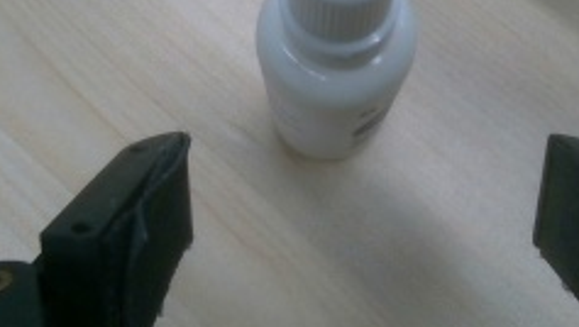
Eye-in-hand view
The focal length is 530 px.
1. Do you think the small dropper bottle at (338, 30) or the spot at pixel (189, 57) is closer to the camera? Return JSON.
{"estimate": "small dropper bottle at (338, 30)"}
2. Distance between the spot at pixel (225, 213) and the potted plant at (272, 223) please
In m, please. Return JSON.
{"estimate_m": null}
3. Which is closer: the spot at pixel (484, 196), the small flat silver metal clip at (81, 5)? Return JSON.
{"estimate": null}
